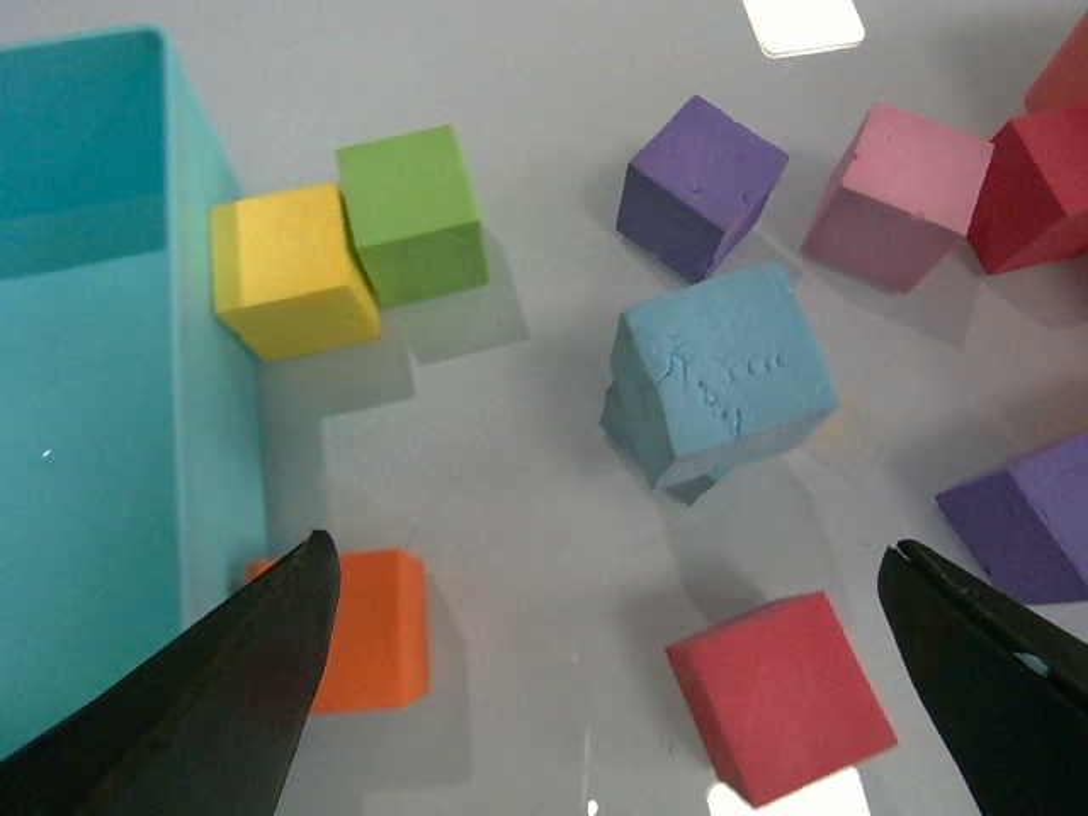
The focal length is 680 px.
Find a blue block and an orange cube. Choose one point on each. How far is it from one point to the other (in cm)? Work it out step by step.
Blue block: at (723, 383), depth ≈ 23.7 cm
Orange cube: at (379, 658), depth ≈ 25.3 cm
Gap in the image plane ≈ 16.1 cm
Depth gap = 25.3 − 23.7 = 1.6 cm
Distance = √(gap in the image plane² + depth gap²) = √(16.1² + 1.6²) = 16.2 cm
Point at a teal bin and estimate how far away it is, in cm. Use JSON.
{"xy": [133, 500], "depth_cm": 33.2}
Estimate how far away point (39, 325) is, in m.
0.366
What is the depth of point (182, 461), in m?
0.240
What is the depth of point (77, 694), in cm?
30.2
